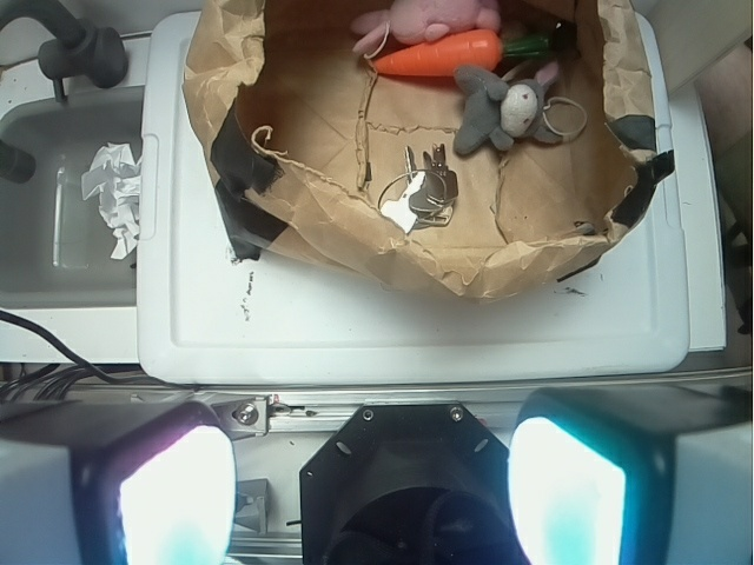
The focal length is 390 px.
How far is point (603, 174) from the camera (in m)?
0.262
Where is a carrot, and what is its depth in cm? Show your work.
Position in the image: (438, 53)
Edge pixels: (375, 65), (548, 40)
Size in the image = √((548 - 375)² + (65 - 40)²) = 175 px
Physical size ≈ 12.2 cm
Depth = focal length · physical size / size in the image = 390 · 12.2 / 175 = 27.2 cm
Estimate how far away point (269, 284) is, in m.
0.290
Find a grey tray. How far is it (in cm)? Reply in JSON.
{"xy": [47, 265], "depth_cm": 30.2}
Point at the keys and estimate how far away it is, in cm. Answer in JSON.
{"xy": [423, 195], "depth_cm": 28.8}
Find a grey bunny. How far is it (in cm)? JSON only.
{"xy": [501, 106], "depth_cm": 25.5}
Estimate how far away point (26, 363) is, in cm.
29.7
